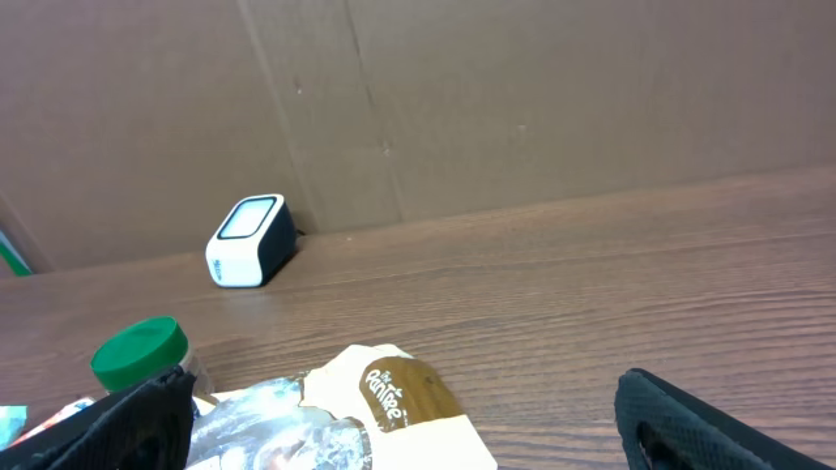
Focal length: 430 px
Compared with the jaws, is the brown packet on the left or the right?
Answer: Left
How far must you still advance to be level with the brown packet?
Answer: 6.4 inches
